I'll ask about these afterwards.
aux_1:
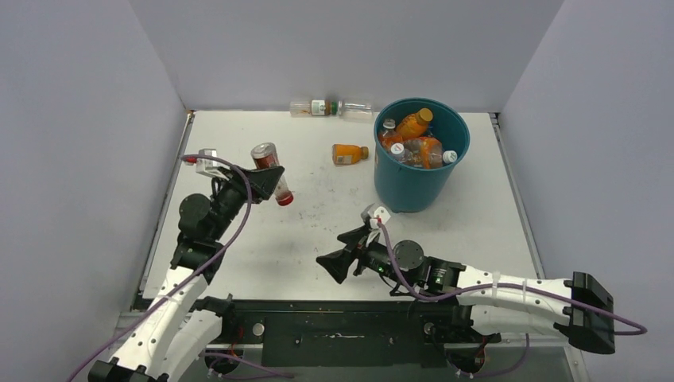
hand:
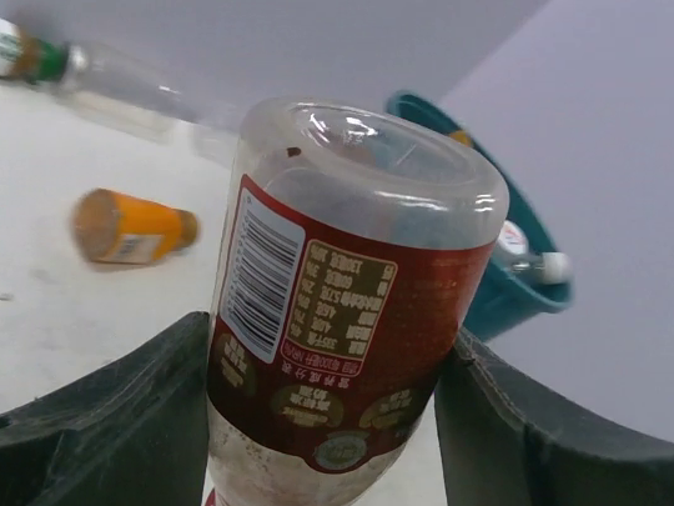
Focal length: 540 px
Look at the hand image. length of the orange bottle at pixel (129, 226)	10.7cm
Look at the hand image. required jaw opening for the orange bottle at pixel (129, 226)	6.2cm
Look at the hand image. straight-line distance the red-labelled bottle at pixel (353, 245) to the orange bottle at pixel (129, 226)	42.7cm
